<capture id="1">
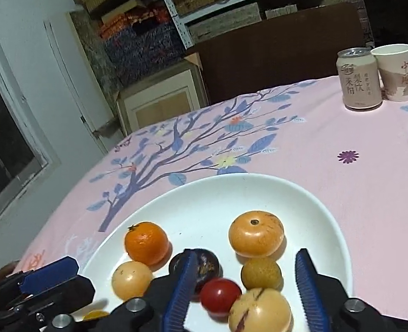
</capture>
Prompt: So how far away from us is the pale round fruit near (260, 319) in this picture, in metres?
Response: 0.130 m

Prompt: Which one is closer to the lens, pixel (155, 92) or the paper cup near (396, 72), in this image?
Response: the paper cup near (396, 72)

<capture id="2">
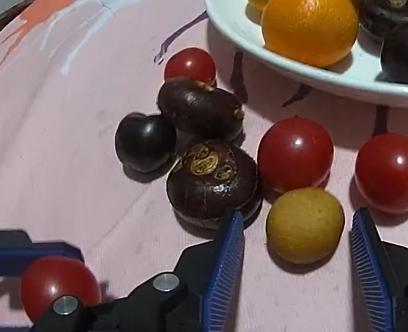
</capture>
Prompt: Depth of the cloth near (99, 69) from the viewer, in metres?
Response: 0.247 m

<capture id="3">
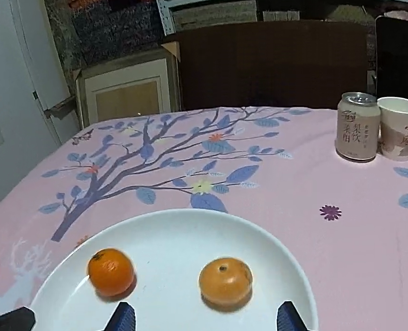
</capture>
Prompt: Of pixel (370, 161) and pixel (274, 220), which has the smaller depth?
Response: pixel (274, 220)

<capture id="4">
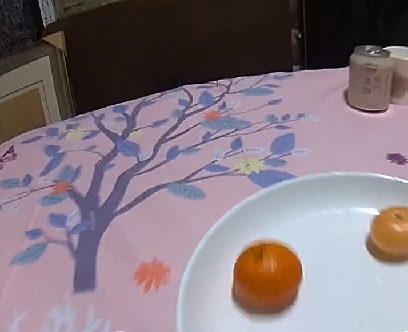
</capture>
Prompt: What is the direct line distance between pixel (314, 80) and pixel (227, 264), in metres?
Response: 0.437 m

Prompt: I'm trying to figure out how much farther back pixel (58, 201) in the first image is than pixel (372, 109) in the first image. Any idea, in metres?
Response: 0.987 m

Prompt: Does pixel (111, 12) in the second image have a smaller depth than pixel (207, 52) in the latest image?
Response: yes

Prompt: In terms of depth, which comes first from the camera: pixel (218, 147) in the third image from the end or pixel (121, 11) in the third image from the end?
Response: pixel (218, 147) in the third image from the end

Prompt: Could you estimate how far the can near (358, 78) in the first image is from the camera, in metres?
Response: 0.320 m

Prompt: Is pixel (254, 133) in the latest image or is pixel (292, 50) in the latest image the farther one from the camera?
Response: pixel (292, 50) in the latest image

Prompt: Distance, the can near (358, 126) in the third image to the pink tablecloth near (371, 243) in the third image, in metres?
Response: 0.176 m

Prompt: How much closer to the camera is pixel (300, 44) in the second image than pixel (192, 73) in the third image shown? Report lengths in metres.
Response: 1.201 m

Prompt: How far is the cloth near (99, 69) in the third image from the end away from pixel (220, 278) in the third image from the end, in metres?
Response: 0.203 m

